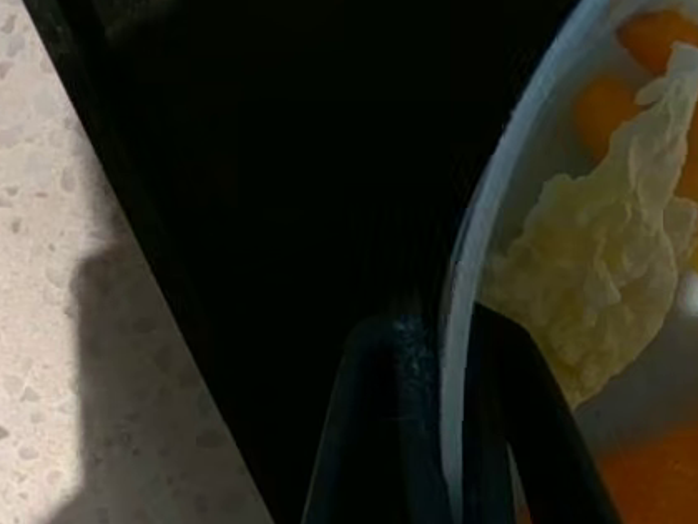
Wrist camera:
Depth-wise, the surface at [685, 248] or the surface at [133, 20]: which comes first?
the surface at [685, 248]
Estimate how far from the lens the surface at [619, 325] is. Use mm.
129 millimeters
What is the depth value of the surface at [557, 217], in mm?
128 millimeters
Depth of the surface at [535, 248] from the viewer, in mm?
129 millimeters
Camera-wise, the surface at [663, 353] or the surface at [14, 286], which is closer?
the surface at [663, 353]
